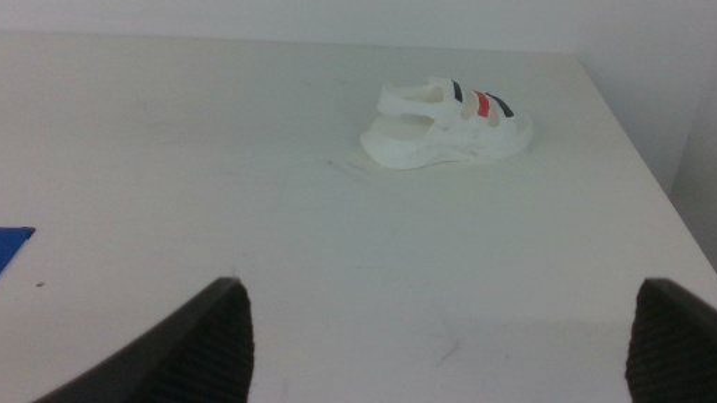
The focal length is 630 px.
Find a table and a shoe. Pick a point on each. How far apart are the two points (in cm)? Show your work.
Table: pixel (174, 151), depth: about 45.4 cm
Shoe: pixel (446, 128), depth: about 45.1 cm
Gap in the image plane: about 19.5 cm
Depth gap = 45.4 - 45.1 = 0.3 cm
Total distance = sqrt(gap in the image plane^2 + depth gap^2) = sqrt(19.5^2 + 0.3^2) = 19.5 cm
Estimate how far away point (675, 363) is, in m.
0.101
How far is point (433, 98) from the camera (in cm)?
45.2
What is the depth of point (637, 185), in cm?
45.3
